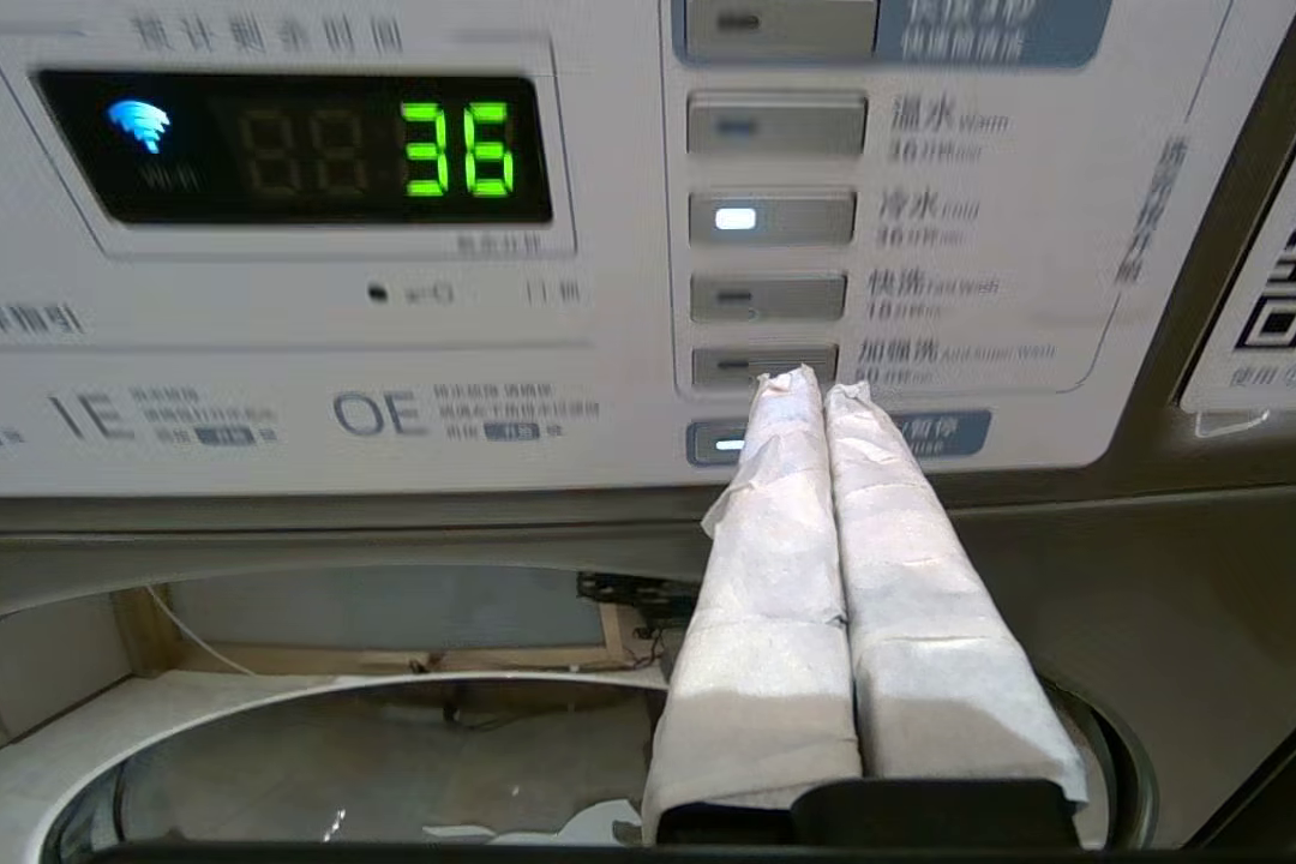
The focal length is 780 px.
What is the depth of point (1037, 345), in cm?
15.6
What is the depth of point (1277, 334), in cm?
16.9
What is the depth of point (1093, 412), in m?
0.172
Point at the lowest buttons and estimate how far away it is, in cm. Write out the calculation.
Pixel: (763, 364)
Opposite edges: (692, 370), (835, 367)
Span in pixels = √((835 − 692)² + (370 − 367)²) = 143 px
Physical span ≈ 2.8 cm
Distance = focal length × physical span / span in pixels = 780 × 2.8 / 143 = 15.3 cm
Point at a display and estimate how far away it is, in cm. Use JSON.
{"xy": [454, 148], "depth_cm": 11.8}
